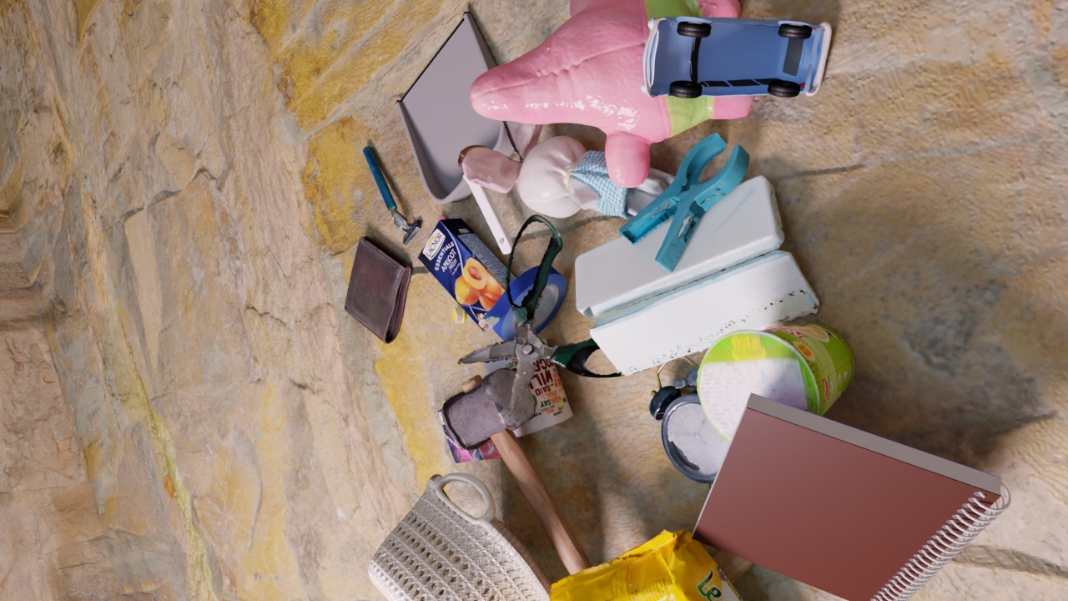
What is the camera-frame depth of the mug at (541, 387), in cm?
85.5
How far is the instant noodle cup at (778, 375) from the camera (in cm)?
61.1
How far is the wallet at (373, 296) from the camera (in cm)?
104.3
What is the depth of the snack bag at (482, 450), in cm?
93.8
